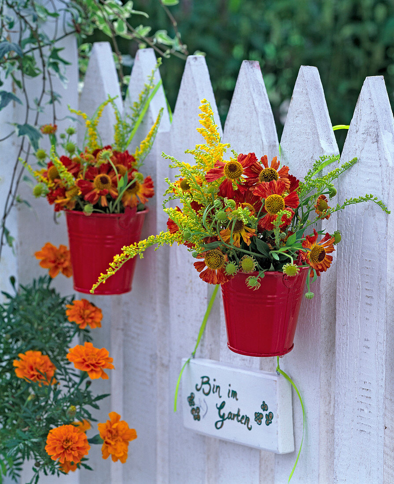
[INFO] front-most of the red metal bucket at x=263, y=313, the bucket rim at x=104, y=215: The red metal bucket.
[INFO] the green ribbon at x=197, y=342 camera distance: 1177 mm.
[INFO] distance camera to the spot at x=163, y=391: 1279 mm.
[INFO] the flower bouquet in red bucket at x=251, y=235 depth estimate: 966 mm.
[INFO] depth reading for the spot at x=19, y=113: 1367 mm.
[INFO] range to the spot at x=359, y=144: 1017 mm.
